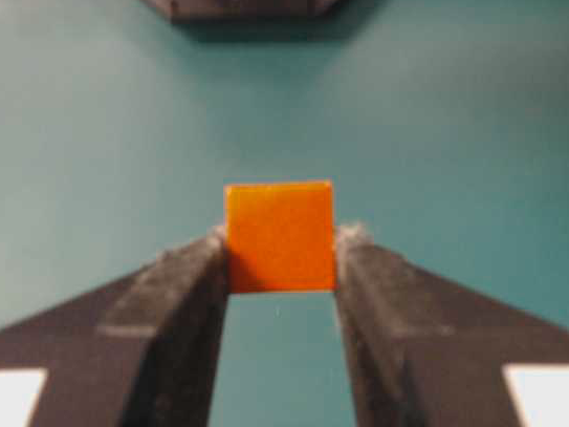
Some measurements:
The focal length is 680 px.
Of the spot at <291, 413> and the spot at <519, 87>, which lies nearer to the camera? spot at <291, 413>
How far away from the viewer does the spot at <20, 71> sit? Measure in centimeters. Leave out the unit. 38.1
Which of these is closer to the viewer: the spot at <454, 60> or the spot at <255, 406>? spot at <255, 406>
